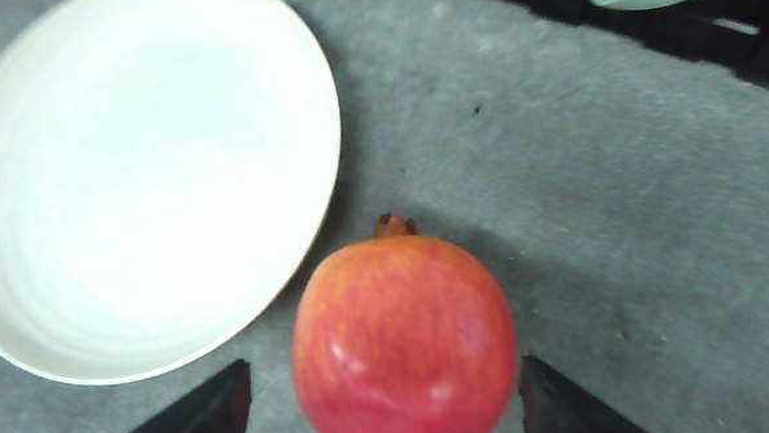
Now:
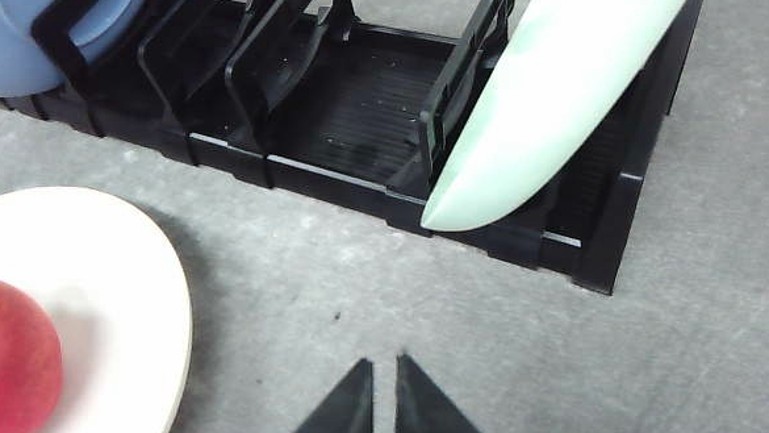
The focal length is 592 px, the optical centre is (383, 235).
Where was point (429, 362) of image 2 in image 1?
[575, 155]
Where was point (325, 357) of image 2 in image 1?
[467, 148]
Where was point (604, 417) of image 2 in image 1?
[757, 209]
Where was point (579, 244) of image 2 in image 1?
[756, 31]
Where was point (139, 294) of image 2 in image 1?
[272, 84]
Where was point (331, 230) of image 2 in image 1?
[467, 19]
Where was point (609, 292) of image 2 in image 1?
out of view
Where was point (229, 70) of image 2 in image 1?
out of view
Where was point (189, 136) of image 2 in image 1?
out of view
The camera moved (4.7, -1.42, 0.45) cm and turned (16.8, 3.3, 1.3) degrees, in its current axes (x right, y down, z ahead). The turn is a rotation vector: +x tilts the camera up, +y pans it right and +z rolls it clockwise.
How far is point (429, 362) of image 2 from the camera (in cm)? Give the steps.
Same point in image 1: (575, 155)
Lens distortion: small
Without the rotation = (575, 155) rotated by (-16.8, -3.3, -1.3) degrees = (538, 326)
Shift in x = 538 - 429 = 109 px
Pixels from centre = 538 - 383 = 155 px
Depth = (focal length · move right - pixels from centre · move ahead) / shift = (592 · 4.7 - 155 · 0.45) / 109 = (2782.4 - 69.75) / 109 = 2712.65 / 109 = 24.9 cm
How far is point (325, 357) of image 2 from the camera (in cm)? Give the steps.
Same point in image 1: (467, 148)
Lens distortion: small
Without the rotation = (467, 148) rotated by (-16.8, -3.3, -1.3) degrees = (432, 321)
Shift in x = 432 - 325 = 107 px
Pixels from centre = 432 - 383 = 49 px
Depth = (focal length · move right - pixels from centre · move ahead) / shift = (592 · 4.7 - 49 · 0.45) / 107 = (2782.4 - 22.05) / 107 = 2760.35 / 107 = 25.8 cm
